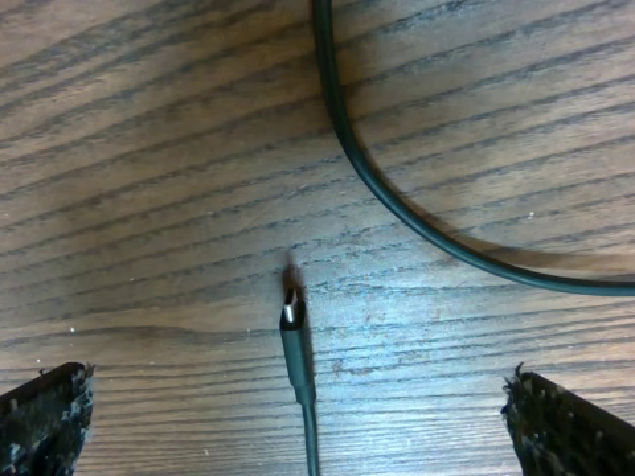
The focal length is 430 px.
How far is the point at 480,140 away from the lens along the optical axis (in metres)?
0.103

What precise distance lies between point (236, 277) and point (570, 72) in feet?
0.316

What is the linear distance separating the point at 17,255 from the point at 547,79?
0.146 meters

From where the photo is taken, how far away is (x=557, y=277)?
0.118 meters

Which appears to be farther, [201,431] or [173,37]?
[201,431]

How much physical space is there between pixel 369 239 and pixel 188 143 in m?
0.053

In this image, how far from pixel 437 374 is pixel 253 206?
0.078 m

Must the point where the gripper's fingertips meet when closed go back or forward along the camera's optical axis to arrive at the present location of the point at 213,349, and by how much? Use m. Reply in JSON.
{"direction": "forward", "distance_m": 0.038}

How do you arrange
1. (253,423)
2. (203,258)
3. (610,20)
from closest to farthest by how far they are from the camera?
(610,20)
(203,258)
(253,423)

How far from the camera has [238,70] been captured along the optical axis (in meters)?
0.098

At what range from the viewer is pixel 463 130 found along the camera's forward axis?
0.102 metres

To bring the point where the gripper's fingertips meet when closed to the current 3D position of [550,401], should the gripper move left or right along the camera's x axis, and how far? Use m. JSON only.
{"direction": "right", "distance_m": 0.048}

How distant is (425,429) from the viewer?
0.478ft

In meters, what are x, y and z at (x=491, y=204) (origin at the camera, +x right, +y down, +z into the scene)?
(0.044, -0.009, 0.110)

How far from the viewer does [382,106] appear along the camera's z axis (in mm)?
100

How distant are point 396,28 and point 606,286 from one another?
87mm

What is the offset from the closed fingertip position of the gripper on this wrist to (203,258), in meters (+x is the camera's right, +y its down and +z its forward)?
(-0.028, -0.028, 0.024)

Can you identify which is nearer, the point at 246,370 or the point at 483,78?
the point at 483,78

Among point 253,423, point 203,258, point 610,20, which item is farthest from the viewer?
point 253,423

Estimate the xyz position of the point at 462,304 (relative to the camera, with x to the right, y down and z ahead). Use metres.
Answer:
(0.041, 0.019, 0.124)

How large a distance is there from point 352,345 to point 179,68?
0.090 meters

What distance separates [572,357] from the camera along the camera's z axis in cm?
13.1

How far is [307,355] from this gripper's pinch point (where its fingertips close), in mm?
38

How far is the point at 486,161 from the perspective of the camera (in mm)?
106

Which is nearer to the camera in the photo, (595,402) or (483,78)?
(483,78)

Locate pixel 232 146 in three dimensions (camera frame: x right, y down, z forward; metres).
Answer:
(-0.021, -0.023, 0.105)

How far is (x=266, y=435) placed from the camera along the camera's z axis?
0.150m
